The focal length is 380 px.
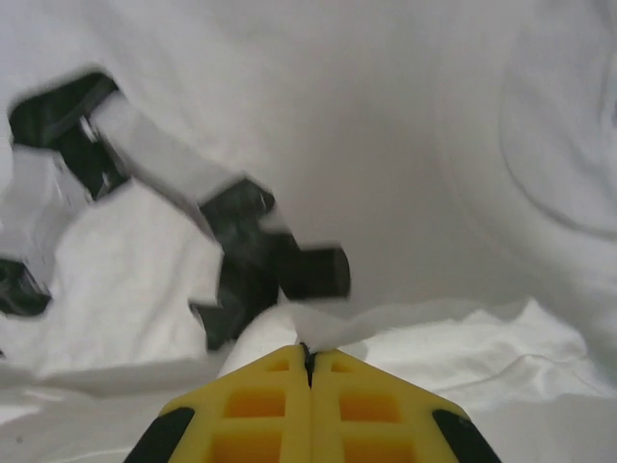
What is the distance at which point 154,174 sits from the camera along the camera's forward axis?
0.650 feet

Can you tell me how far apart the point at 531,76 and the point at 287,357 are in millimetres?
148

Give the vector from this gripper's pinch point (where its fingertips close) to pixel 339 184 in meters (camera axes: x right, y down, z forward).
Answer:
(0.015, -0.057, 0.092)

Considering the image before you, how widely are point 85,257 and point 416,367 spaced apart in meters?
0.219

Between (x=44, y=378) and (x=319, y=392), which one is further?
(x=44, y=378)

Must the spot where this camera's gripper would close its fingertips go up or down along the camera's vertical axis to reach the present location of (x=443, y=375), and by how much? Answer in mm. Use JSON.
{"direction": "down", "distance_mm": 58}

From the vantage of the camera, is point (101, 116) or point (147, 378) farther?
point (147, 378)

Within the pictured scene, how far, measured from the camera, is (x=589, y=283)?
0.190 m

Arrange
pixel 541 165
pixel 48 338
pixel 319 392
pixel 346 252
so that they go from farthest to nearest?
pixel 48 338, pixel 346 252, pixel 541 165, pixel 319 392

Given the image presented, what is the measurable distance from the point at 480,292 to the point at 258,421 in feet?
0.573

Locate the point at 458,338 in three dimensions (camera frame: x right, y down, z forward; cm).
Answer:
(9.0, 6.3, 22.3)

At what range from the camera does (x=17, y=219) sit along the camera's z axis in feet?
0.743

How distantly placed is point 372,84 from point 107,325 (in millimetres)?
229

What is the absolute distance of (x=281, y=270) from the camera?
0.215 m

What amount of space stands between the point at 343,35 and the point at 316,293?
13.3 centimetres

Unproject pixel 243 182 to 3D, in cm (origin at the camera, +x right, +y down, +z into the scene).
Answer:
(-3.2, -2.5, 19.3)

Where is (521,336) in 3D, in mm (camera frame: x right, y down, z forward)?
(122, 60, 214)

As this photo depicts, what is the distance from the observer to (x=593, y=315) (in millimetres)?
199

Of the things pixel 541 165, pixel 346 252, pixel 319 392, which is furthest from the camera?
pixel 346 252

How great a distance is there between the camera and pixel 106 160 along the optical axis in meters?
0.199

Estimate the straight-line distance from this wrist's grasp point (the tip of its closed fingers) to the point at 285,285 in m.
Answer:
0.126

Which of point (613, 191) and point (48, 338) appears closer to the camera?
point (613, 191)

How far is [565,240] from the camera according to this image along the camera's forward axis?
181 mm

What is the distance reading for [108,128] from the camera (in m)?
0.190

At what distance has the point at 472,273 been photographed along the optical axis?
0.647 ft

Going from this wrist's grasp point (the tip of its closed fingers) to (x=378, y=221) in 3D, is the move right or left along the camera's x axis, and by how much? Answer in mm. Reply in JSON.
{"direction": "right", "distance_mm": 35}

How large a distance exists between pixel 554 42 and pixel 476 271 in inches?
4.22
